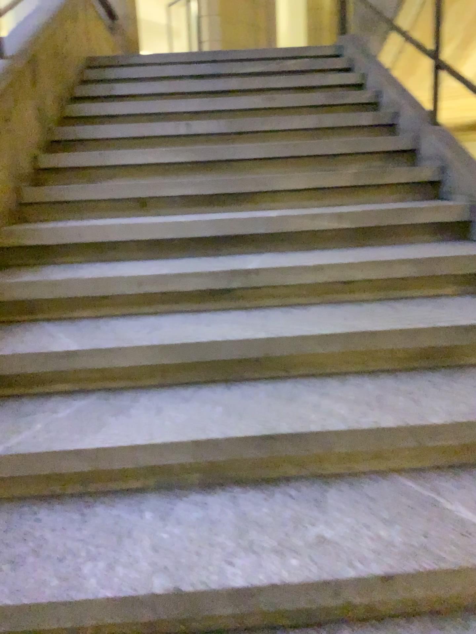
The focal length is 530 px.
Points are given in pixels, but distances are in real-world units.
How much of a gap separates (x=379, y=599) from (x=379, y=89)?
296cm

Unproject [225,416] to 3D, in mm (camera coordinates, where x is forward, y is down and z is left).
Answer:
(1428, 285, 30)

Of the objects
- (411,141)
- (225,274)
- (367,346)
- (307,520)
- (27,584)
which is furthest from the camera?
(411,141)

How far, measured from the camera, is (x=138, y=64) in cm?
390

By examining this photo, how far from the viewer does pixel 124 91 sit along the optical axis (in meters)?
3.46

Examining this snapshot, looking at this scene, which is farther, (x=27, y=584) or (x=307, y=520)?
(x=307, y=520)

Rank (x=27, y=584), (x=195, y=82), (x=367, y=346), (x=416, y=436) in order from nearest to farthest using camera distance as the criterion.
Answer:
(x=27, y=584)
(x=416, y=436)
(x=367, y=346)
(x=195, y=82)

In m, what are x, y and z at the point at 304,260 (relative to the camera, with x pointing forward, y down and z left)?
(1.89, -0.18, -0.24)

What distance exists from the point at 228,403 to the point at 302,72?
2.88 metres

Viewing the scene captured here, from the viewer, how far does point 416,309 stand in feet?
5.68

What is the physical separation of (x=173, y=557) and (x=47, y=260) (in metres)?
1.37

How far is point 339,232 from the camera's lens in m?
2.28

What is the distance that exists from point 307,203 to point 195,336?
1.11 metres

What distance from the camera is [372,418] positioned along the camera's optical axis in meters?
1.36

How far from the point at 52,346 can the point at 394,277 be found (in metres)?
1.19

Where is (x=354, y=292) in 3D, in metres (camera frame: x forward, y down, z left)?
(1.93, -0.06, -0.43)

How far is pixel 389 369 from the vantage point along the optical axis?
166 centimetres

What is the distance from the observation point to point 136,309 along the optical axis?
1893 millimetres

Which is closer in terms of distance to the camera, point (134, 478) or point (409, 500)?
point (409, 500)

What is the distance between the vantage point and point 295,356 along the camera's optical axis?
5.45 feet

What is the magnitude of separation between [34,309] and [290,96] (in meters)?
2.16

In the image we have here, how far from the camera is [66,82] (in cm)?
333

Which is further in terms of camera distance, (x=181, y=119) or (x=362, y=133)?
(x=181, y=119)
